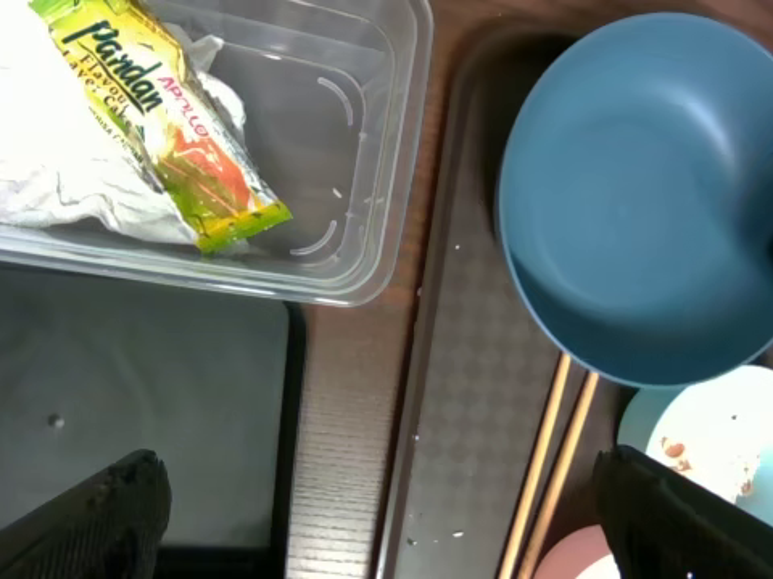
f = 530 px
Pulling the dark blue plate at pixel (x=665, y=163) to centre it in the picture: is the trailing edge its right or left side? right
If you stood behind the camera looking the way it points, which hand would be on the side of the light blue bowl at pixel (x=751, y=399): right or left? right
